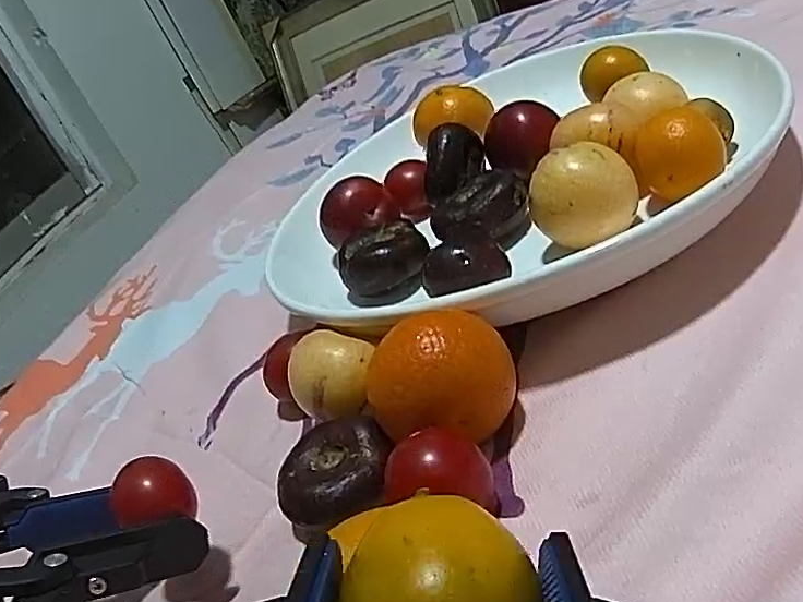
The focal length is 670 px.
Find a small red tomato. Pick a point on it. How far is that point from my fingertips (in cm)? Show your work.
Where the fingertips would meet: at (448, 567), depth ≈ 12.9 cm
Small red tomato: at (440, 464), depth ≈ 17.4 cm
Ahead = object depth − fingertip depth = 17.4 − 12.9 = 4.5 cm
Right of the fingertips ≈ -0.2 cm
Down from the fingertips ≈ -1.5 cm
Total distance = √(ahead² + right² + down²) = √(4.5² + (-0.2)² + (-1.5)²) = 4.7 cm
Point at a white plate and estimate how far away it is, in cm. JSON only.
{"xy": [712, 64], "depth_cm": 29.1}
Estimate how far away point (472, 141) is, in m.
0.298
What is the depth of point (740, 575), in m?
0.133
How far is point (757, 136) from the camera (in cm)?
23.6
